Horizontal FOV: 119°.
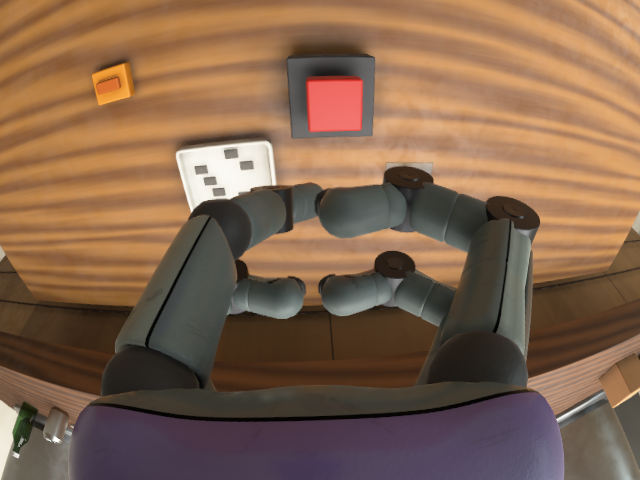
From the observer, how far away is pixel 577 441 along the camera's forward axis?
0.717m

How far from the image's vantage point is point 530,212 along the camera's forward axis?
0.074 meters

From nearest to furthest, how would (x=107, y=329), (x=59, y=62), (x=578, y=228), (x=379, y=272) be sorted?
(x=379, y=272)
(x=59, y=62)
(x=578, y=228)
(x=107, y=329)

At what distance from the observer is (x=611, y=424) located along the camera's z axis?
67.5 cm

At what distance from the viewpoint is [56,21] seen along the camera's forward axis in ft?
0.816

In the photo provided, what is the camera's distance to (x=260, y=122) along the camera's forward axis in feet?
1.288

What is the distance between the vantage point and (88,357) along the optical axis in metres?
0.522

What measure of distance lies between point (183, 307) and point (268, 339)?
66.8cm

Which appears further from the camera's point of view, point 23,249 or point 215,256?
point 23,249

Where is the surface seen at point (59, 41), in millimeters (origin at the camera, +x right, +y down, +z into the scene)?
(-386, -294, 270)

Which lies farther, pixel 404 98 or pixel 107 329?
pixel 107 329

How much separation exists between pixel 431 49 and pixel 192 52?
12.26 inches

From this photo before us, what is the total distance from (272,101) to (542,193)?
50.5 cm

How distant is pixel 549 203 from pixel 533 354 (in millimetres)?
314

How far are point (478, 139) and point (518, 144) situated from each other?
3.24 inches

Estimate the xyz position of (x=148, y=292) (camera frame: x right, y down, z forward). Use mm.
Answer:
(-34, 10, 54)

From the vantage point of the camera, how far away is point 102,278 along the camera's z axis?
56.4 centimetres

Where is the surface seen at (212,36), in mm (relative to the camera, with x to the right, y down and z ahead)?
(-135, -256, 313)

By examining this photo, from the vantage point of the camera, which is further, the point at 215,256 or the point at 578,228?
the point at 578,228

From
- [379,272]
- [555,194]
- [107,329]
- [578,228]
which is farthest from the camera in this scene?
[107,329]

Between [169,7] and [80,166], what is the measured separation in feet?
0.987

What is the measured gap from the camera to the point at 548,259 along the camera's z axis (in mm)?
588

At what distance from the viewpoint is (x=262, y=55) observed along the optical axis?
336 millimetres
